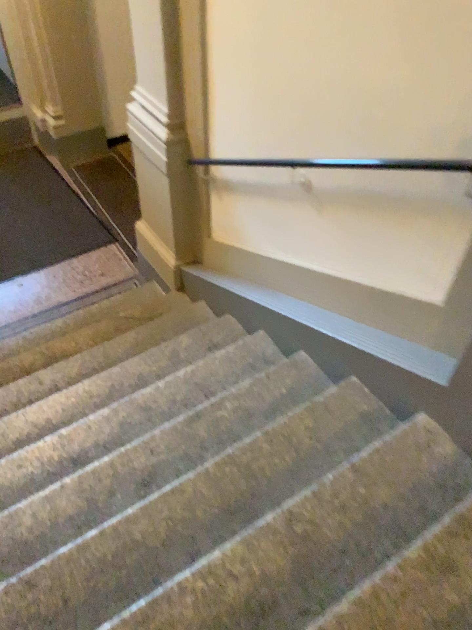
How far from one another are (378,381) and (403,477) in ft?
1.47

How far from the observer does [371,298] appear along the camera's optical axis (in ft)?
7.11

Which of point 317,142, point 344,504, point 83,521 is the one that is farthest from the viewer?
point 317,142

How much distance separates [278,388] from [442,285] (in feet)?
3.01

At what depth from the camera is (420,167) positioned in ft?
5.53

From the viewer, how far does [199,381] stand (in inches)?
102

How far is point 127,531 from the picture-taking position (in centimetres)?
180

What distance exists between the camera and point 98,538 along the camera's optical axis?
5.82 feet

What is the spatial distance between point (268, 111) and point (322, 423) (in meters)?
1.36

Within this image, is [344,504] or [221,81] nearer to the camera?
[344,504]

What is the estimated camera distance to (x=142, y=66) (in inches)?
116

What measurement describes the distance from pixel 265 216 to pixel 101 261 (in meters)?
2.09

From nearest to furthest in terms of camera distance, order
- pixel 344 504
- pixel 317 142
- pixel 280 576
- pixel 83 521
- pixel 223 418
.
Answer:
pixel 280 576, pixel 344 504, pixel 83 521, pixel 317 142, pixel 223 418

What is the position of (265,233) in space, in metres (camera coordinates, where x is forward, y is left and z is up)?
(2.73, -0.16, 0.39)

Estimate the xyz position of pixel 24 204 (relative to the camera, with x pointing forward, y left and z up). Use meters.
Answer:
(4.88, 1.98, 0.98)

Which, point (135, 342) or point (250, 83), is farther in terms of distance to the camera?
point (135, 342)

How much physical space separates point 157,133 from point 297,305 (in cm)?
142

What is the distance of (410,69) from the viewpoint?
1585mm

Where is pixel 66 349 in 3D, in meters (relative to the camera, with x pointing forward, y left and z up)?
(3.28, 1.07, -0.26)

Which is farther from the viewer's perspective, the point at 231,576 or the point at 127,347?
the point at 127,347

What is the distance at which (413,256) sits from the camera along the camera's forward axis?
6.18 ft

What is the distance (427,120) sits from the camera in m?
1.61

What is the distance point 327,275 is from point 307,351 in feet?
1.26
